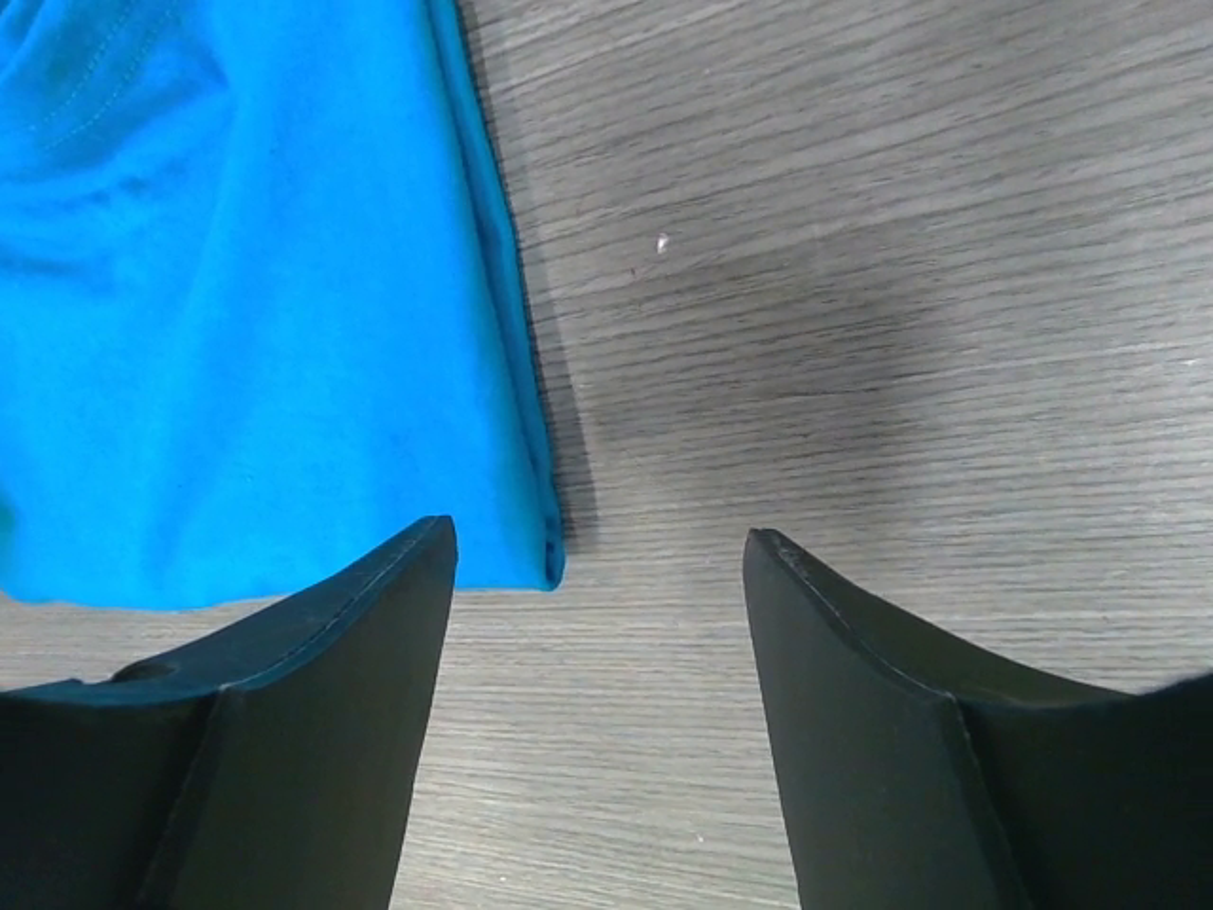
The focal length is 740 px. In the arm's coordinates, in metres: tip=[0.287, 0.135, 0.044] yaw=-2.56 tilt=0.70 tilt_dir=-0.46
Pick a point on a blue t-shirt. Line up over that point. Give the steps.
Blue t-shirt: pixel (249, 321)
Going straight down, the gripper lands at: (648, 497)
Gap right in the picture ≈ -0.095 m
Gap up in the picture ≈ 0.040 m
Picture right, in the arm's axes = (cos(yaw), sin(yaw)) = (cos(-2.56), sin(-2.56)) = (-0.836, -0.549)
Picture up, in the arm's axes = (-sin(yaw), cos(yaw)) = (0.549, -0.836)
Move = gap right × picture right + gap up × picture up = -0.095 × (-0.836, -0.549) + 0.040 × (0.549, -0.836) = (0.101, 0.019) m
Goal = tip + move = (0.287, 0.135) + (0.101, 0.019) = (0.388, 0.154) m
Distance to move = √(0.101² + 0.019²) = 0.103 m
Lined up already (within 0.02 m)? 0.103 ≥ 0.02, so no
